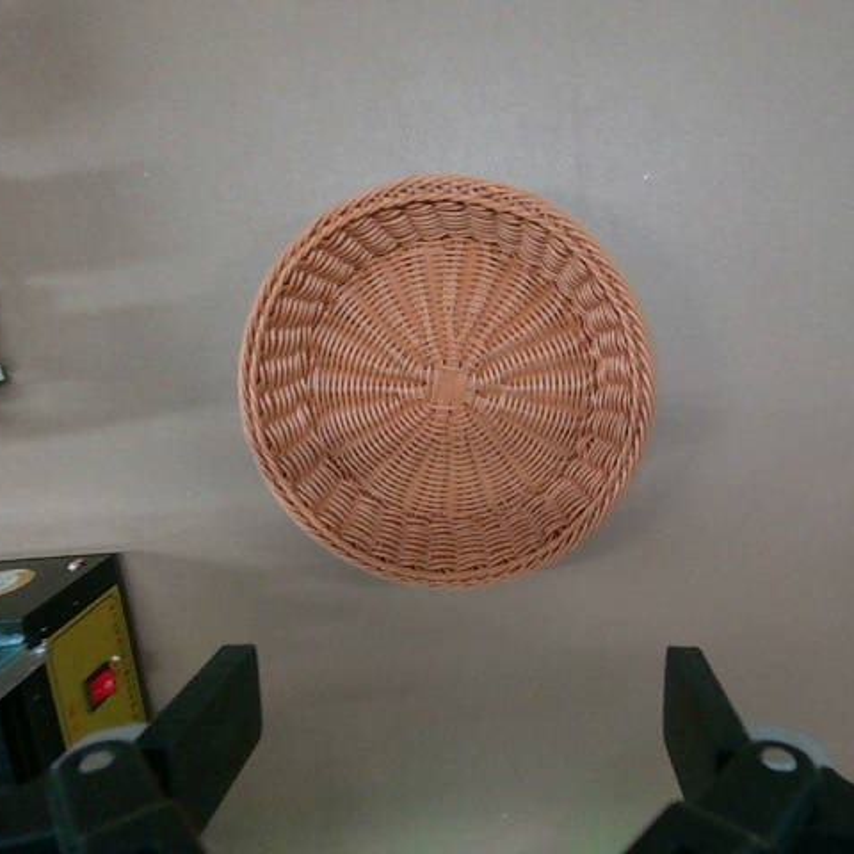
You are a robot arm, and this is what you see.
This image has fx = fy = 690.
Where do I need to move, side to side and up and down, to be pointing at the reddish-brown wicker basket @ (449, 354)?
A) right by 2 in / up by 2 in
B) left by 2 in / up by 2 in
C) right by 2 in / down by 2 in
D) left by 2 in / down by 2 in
B
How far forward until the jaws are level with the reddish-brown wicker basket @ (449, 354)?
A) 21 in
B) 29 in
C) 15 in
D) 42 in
C
